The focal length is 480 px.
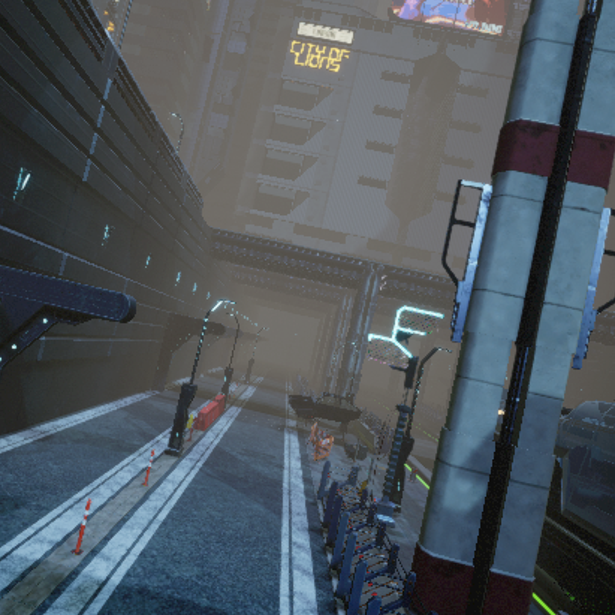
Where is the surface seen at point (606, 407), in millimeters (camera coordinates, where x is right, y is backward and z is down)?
(28750, -49857, 9782)

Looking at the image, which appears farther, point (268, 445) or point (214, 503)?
point (268, 445)

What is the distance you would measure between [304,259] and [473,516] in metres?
28.7

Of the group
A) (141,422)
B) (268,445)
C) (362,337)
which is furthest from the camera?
(362,337)

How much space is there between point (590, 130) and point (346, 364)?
27.4m

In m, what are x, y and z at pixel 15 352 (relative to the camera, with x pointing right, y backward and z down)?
(-7.37, -11.36, 1.14)

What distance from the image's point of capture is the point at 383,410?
6460 centimetres

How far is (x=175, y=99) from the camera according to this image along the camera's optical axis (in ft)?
218

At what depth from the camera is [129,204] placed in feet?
62.8

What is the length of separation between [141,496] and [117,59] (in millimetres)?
14553

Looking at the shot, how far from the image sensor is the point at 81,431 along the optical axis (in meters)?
16.1

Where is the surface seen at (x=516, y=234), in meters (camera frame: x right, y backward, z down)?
(4.20, -10.26, -1.49)

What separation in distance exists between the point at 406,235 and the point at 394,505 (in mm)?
67848

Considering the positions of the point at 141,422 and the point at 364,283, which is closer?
the point at 141,422

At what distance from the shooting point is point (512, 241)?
10.2 metres

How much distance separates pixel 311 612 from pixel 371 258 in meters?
71.4

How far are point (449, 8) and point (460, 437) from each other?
9072cm

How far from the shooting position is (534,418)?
10039 mm

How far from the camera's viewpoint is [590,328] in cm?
1049

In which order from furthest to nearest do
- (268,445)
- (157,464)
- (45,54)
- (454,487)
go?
1. (268,445)
2. (157,464)
3. (45,54)
4. (454,487)

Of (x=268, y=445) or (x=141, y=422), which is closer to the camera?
(x=141, y=422)

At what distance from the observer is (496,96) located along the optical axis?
81.0m

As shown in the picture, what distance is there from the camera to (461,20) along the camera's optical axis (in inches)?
3216
